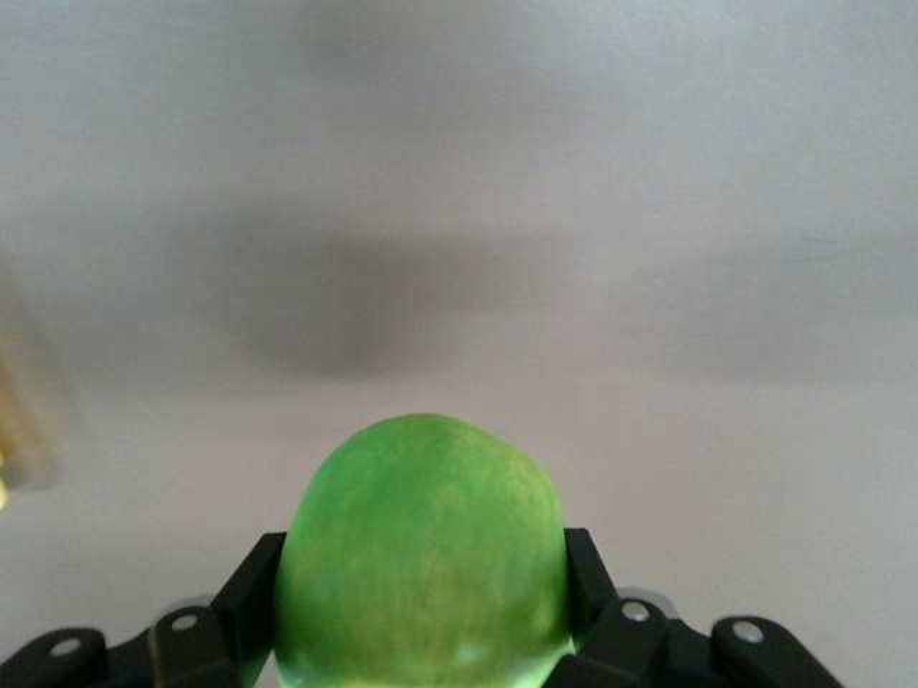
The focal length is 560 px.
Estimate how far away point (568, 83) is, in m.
0.247
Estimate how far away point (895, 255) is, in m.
0.280
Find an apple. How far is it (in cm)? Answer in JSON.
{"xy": [422, 572], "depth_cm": 11.6}
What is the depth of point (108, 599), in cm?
51.0
